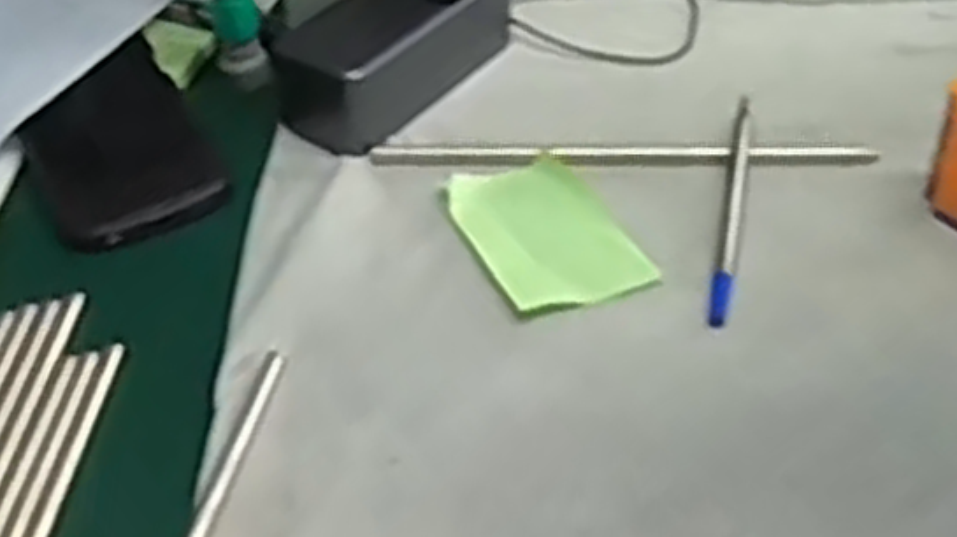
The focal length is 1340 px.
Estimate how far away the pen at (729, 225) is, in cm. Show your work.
Edges: (748, 98), (715, 328)
Real span parallel to the image plane ~ 9.8 cm
Span in the image = sqrt((748 - 715)**2 + (328 - 98)**2) = 232 px
Distance = focal length * real span / span in the image = 1340 * 9.8 / 232 = 56.6 cm
